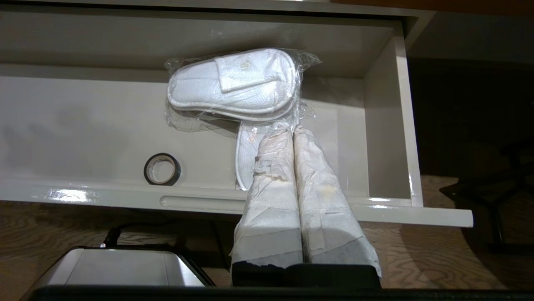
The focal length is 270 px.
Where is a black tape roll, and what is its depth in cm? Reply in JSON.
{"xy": [160, 157], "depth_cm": 47.3}
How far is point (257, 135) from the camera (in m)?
0.454
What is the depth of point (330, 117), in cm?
48.9
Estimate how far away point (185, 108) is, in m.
0.486
